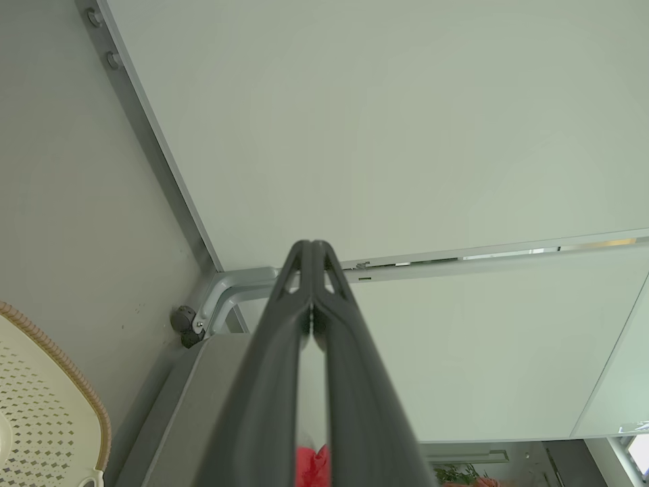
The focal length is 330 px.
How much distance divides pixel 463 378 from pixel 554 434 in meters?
0.513

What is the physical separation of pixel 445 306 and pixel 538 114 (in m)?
0.544

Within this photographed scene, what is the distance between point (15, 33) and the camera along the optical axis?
1.725ft

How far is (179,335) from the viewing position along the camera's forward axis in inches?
34.34

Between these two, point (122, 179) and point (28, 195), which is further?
point (122, 179)

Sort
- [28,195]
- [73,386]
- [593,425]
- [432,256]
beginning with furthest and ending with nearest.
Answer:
[593,425]
[432,256]
[28,195]
[73,386]

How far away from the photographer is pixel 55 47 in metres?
0.609

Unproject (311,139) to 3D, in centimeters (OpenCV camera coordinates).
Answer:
(-3.0, -23.6, 75.8)

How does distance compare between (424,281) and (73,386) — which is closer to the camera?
(73,386)

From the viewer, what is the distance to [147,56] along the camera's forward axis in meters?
0.669

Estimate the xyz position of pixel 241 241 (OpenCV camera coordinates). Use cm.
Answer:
(-23.0, -0.7, 89.7)

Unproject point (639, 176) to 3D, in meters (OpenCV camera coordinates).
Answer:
(0.734, -0.155, 0.787)

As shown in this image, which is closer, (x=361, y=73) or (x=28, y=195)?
(x=28, y=195)

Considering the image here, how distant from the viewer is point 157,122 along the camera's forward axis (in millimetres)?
737

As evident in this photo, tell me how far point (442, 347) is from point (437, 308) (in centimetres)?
17.2

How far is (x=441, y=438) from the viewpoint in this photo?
134.6 cm

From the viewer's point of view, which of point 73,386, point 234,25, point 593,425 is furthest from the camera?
point 593,425

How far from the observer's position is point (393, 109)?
724 mm

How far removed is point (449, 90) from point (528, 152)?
0.236 meters

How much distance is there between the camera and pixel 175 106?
2.364 ft

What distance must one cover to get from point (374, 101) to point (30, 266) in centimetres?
71.2

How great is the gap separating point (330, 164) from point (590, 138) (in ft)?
1.868

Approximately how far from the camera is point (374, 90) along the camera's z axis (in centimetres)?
70.6
